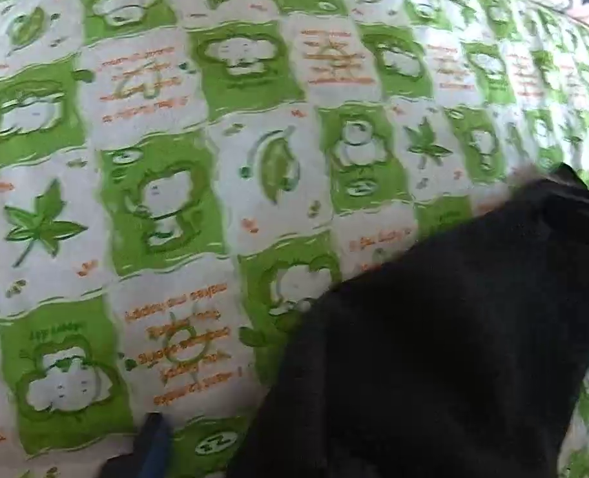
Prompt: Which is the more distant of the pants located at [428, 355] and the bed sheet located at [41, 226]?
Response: The more distant is the pants.

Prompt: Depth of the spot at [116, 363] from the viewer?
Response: Around 9.8 cm.

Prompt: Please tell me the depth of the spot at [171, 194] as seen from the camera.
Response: About 11.8 cm.

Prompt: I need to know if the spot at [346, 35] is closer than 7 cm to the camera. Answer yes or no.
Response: no

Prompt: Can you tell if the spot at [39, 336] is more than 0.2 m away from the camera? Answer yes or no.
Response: no

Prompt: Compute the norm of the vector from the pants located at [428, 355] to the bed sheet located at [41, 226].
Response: 13.2 cm

